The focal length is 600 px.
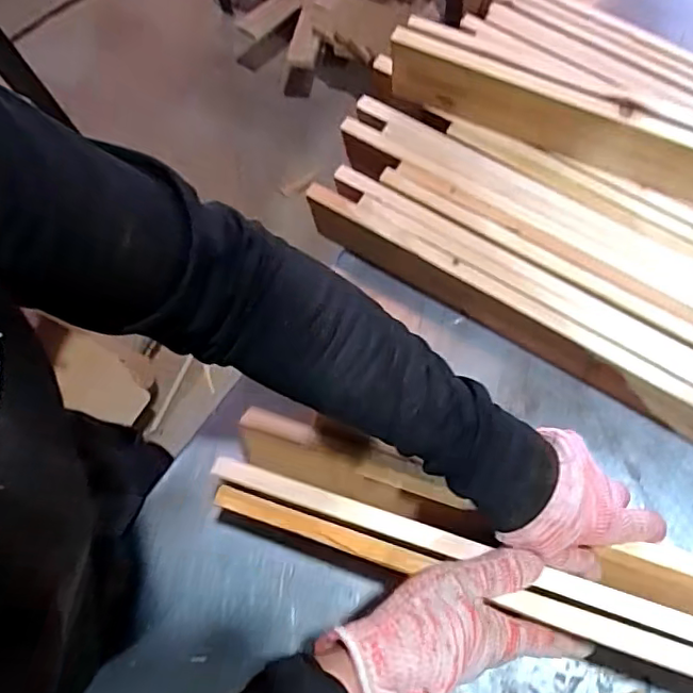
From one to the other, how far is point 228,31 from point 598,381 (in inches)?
62.26

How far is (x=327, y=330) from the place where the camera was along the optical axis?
1.104ft

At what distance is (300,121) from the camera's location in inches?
75.10

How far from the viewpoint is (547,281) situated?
0.511 metres

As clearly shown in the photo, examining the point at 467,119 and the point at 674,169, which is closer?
the point at 674,169

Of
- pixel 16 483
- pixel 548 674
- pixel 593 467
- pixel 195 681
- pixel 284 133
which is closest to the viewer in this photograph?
pixel 16 483

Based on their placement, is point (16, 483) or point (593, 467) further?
point (593, 467)

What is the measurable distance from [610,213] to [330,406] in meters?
0.339

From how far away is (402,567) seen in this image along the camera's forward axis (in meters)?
0.378

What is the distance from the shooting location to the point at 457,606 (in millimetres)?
324

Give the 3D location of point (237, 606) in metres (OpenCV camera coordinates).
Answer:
(-0.085, 0.215, 0.496)

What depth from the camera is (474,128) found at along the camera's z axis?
584mm

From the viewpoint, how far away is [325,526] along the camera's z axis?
1.340 ft

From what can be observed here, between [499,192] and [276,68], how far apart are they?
4.700 ft

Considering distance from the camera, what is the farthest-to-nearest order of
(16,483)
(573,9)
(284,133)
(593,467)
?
(284,133) → (573,9) → (593,467) → (16,483)

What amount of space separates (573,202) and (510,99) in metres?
0.105

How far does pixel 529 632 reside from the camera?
352 mm

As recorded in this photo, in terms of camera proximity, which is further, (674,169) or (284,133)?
(284,133)

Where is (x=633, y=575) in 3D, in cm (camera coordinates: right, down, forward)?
(19.4, 15.4, 36.0)

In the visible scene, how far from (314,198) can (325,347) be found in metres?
0.274

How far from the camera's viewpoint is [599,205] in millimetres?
532

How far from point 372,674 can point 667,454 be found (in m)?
0.335

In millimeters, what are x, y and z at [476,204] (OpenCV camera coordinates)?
(123, -126, 550)
